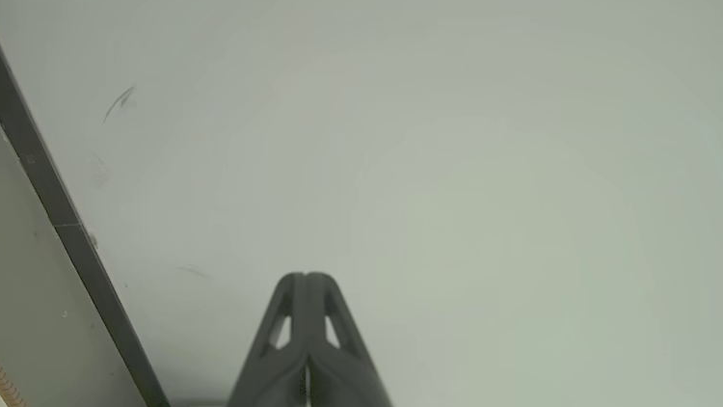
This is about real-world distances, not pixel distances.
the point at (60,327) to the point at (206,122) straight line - 14.4 inches
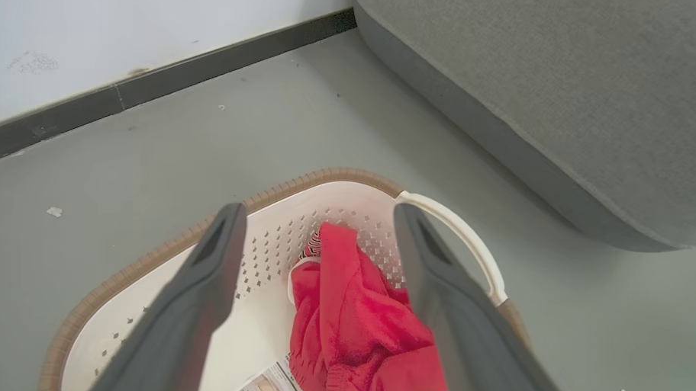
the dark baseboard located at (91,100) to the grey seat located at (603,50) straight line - 22.5 inches
